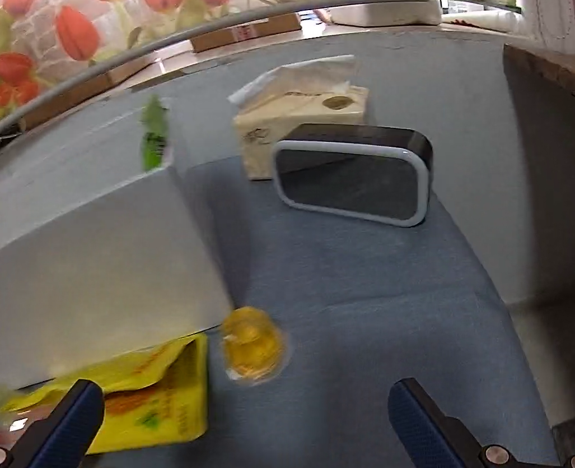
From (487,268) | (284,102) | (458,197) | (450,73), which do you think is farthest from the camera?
(487,268)

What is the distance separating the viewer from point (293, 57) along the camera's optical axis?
18.02 inches

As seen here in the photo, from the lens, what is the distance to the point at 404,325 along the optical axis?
20.2cm

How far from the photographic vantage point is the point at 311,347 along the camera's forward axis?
0.202 meters

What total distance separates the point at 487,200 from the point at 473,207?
0.036 m

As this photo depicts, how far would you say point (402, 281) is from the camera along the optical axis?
0.758 feet

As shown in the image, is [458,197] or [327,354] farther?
[458,197]

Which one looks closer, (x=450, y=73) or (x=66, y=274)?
(x=66, y=274)

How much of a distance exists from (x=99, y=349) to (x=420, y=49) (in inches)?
21.77

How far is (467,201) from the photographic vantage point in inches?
23.86

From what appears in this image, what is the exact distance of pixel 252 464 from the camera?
14.8cm

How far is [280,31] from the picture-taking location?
584 mm

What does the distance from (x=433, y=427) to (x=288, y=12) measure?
1.675ft

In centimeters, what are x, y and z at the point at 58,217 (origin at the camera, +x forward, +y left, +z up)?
(15.0, 11.7, 1.3)

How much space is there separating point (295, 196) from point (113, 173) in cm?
19.8

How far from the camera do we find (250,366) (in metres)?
0.190

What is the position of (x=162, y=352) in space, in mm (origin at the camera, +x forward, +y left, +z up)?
(188, 74, -70)

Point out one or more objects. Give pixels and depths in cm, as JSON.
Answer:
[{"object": "yellow cup", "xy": [252, 342], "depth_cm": 18.5}, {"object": "white box", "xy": [64, 283], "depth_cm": 17.0}, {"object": "yellow bag", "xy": [148, 400], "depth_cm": 16.7}, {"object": "tissue box", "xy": [299, 120], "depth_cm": 31.9}, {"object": "black lidded container", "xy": [353, 182], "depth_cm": 27.4}]
